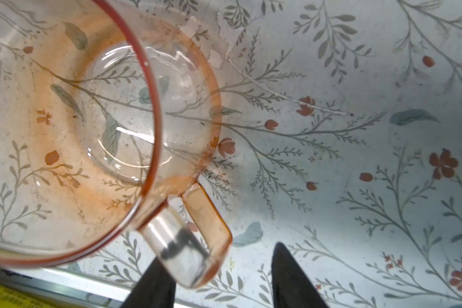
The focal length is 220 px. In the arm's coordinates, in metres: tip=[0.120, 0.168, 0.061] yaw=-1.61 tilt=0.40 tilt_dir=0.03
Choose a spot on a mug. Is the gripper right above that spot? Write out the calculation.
Mug: pixel (72, 98)
Going straight down, the gripper lands at: (225, 204)
Error right in the image ≈ -0.099 m
Error up in the image ≈ 0.067 m
Image right, in the arm's axes = (cos(yaw), sin(yaw)) = (cos(-1.61), sin(-1.61)) = (-0.039, -0.999)
Image up, in the arm's axes = (-sin(yaw), cos(yaw)) = (0.999, -0.039)
Move = error right × image right + error up × image up = -0.099 × (-0.039, -0.999) + 0.067 × (0.999, -0.039) = (0.071, 0.096) m
Target = tip + move = (0.120, 0.168) + (0.071, 0.096) = (0.191, 0.264) m
Distance to move = √(0.071² + 0.096²) = 0.119 m
Lined up (within 0.02 m)? 0.119 ≥ 0.02, so no
